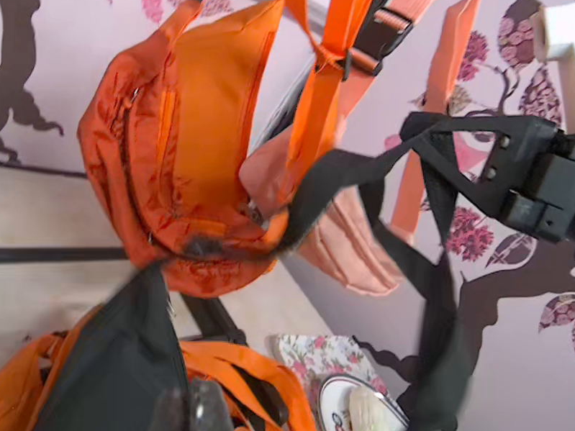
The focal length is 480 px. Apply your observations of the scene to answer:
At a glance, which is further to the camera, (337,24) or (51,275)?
(51,275)

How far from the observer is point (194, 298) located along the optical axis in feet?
2.417

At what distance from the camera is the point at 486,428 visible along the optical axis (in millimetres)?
904

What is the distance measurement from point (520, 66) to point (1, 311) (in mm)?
866

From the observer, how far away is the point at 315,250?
56.9 cm

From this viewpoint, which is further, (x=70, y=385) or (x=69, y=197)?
(x=69, y=197)

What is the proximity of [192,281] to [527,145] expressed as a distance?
31.6 centimetres

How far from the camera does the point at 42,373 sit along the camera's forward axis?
1.469 ft

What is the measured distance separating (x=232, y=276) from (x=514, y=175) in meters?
0.271

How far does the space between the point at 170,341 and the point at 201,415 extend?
0.311 m

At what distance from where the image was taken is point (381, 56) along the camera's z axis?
0.498m

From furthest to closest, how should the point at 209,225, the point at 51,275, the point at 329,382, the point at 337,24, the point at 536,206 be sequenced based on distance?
the point at 329,382
the point at 51,275
the point at 209,225
the point at 337,24
the point at 536,206

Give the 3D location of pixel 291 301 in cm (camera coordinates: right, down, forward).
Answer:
(-0.2, 14.4, 94.9)

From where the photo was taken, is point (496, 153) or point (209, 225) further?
point (209, 225)

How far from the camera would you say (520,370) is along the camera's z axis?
2.880 feet

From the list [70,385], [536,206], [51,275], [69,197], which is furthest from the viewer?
[69,197]

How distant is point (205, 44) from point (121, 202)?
0.188 meters

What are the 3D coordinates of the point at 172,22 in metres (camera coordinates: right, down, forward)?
(-0.104, -0.164, 0.410)

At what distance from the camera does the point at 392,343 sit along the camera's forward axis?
3.257 feet

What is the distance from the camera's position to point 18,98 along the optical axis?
2.227 feet

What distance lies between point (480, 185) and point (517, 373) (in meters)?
0.615

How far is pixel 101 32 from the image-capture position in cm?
69.9

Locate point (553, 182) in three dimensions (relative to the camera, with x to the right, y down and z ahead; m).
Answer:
(0.149, -0.021, 0.322)
